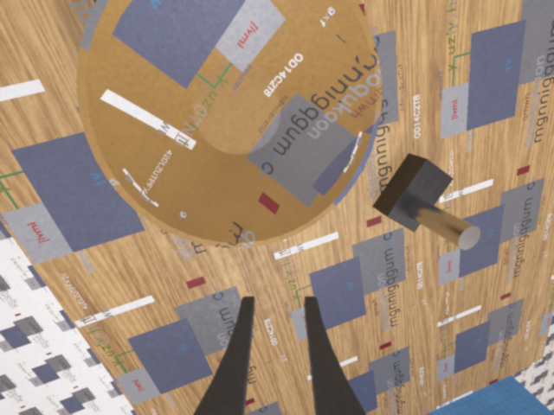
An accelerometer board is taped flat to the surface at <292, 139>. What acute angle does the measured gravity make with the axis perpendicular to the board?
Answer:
36 degrees
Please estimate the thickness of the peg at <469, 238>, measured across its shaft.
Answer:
20 mm
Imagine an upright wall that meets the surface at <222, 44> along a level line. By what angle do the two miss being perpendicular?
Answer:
36 degrees
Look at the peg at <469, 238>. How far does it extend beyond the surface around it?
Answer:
59 mm
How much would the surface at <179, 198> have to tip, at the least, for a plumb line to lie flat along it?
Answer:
50 degrees
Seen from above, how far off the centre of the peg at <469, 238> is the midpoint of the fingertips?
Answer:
168 mm
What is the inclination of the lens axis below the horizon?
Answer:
64 degrees
